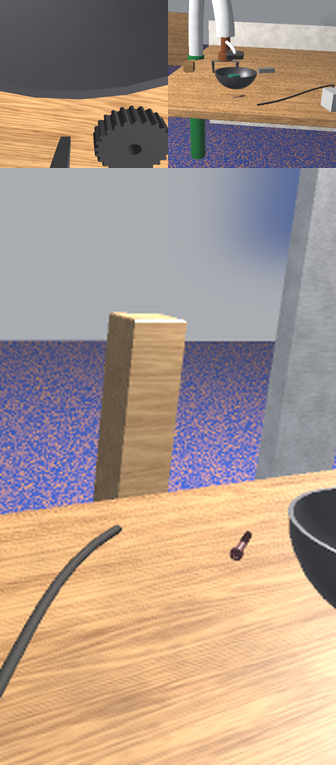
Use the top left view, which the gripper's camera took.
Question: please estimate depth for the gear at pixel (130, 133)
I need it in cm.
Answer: 12.2 cm.

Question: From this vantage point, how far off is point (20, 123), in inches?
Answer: 5.4 in.

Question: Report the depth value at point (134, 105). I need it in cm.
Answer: 13.0 cm.

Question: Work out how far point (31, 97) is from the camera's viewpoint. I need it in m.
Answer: 0.125 m.

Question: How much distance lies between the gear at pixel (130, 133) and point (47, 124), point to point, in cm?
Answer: 6.3 cm.

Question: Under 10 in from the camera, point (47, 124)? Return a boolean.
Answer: True

